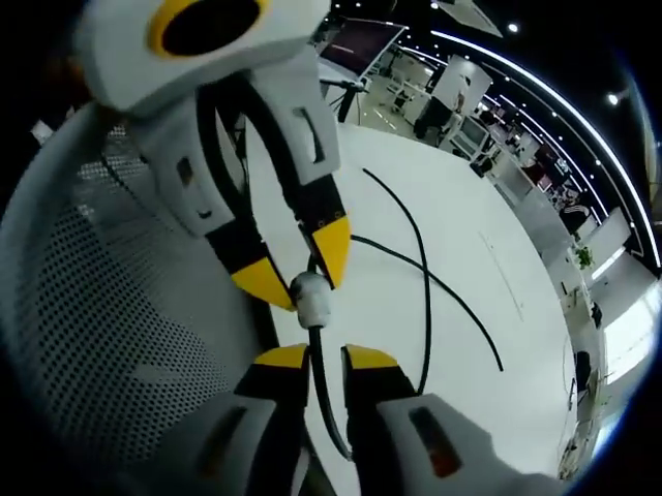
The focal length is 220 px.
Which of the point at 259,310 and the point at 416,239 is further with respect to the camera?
the point at 416,239

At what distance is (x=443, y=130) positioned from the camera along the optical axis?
10.573 ft

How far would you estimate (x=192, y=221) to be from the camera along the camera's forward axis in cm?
7.6

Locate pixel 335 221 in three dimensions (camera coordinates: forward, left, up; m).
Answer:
(0.104, -0.002, 0.014)

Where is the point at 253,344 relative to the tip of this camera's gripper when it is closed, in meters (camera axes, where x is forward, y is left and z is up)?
(0.093, 0.090, -0.043)

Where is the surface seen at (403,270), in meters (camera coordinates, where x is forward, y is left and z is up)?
(0.342, -0.119, -0.032)

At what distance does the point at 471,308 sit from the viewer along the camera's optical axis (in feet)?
1.14

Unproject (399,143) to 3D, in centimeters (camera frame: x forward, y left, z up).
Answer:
(67.0, -24.1, 37.6)

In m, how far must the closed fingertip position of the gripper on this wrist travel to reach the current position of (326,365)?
0.12

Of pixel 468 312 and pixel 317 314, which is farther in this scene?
pixel 468 312

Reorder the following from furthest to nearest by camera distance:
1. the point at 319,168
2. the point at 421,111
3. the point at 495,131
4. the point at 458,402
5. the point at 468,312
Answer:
the point at 421,111, the point at 495,131, the point at 468,312, the point at 458,402, the point at 319,168

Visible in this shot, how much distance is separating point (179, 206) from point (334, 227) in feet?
0.23

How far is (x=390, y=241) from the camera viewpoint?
0.37 m

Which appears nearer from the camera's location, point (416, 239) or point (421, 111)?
point (416, 239)

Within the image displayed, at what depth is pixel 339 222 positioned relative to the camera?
10.5 cm

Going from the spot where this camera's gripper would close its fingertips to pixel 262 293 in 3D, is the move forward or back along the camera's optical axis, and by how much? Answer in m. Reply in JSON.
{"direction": "back", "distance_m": 0.021}

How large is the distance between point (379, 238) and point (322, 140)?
292 millimetres

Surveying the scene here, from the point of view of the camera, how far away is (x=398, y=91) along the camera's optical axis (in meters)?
3.68

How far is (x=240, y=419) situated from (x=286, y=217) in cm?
29.9

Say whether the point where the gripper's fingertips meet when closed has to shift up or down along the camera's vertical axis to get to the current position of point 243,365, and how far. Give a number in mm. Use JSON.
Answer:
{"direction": "down", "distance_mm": 63}

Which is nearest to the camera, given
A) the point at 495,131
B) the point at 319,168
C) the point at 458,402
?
the point at 319,168

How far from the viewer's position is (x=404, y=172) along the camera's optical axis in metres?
0.54

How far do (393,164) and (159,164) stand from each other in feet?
1.89

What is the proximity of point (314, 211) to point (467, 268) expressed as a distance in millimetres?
437

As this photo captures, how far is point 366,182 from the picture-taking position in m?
0.45

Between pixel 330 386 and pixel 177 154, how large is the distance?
0.25 metres

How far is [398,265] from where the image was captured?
1.130ft
